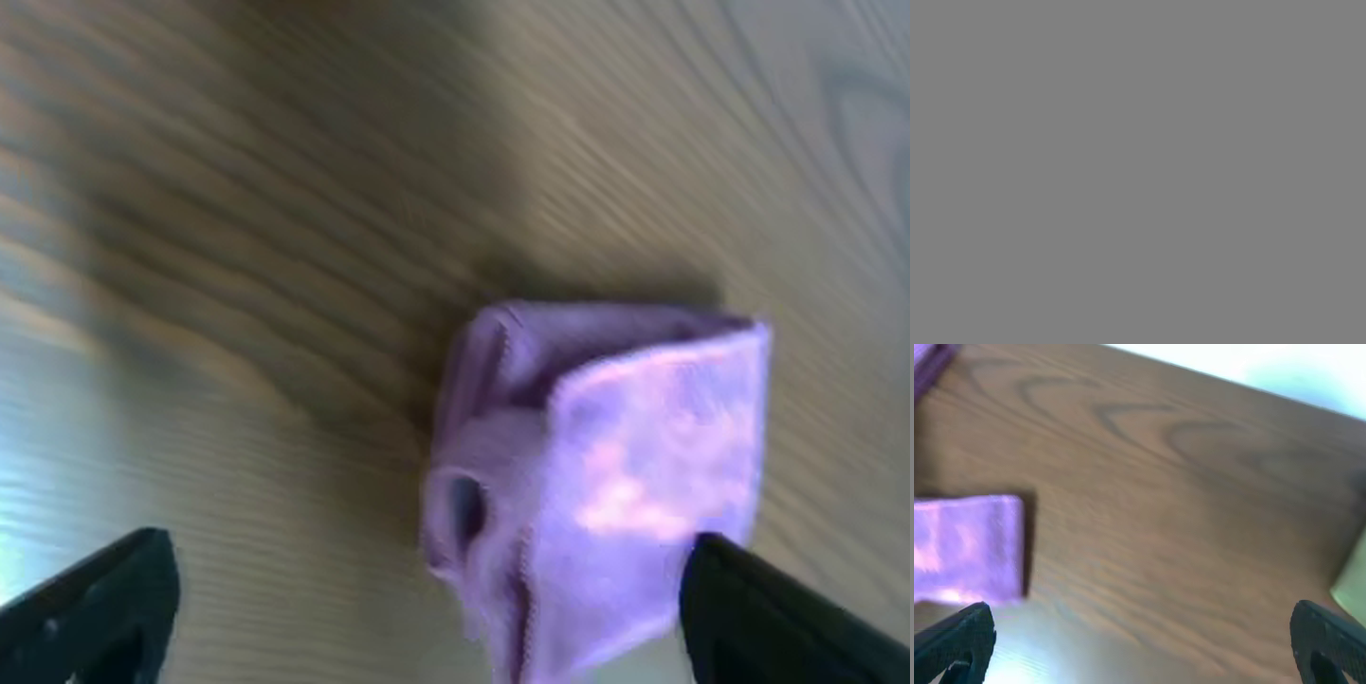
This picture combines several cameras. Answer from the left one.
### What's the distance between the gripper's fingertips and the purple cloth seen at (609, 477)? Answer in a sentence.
The gap from the gripper tips to the purple cloth seen at (609, 477) is around 12.5 cm.

